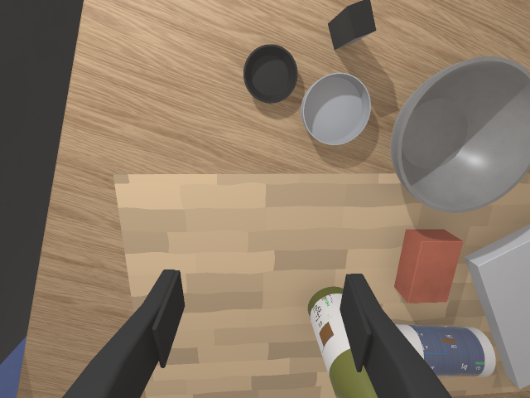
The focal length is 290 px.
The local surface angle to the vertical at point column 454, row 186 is 33°.
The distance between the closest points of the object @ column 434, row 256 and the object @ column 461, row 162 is 4.8 cm.
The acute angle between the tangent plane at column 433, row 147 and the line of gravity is 90°.
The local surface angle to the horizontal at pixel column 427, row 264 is 0°.
